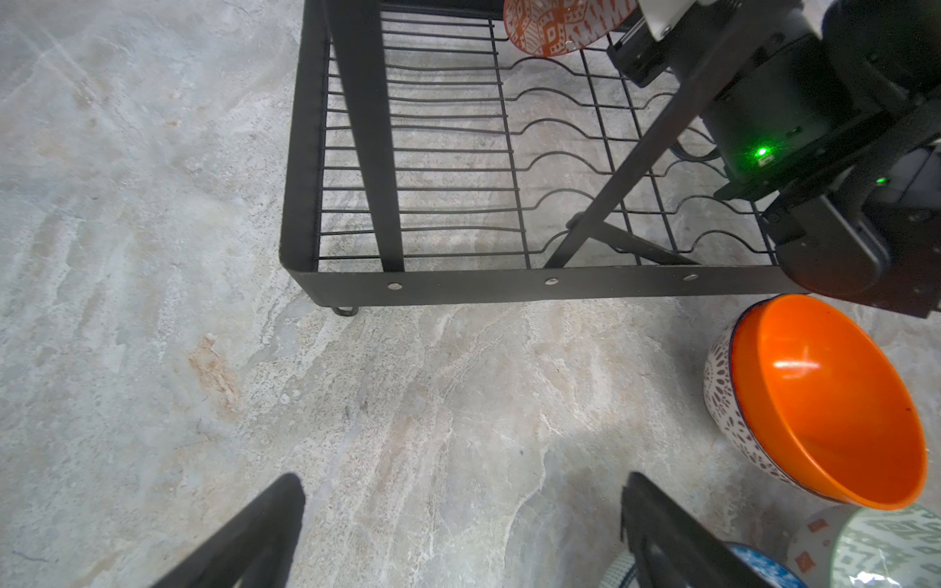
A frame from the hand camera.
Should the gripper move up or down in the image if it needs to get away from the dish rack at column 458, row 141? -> down
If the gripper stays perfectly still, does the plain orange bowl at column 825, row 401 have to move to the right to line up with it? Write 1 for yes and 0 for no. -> 0
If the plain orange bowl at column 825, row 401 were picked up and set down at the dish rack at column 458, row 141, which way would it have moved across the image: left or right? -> left
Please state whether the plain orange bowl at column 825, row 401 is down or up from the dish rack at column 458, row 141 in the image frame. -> down
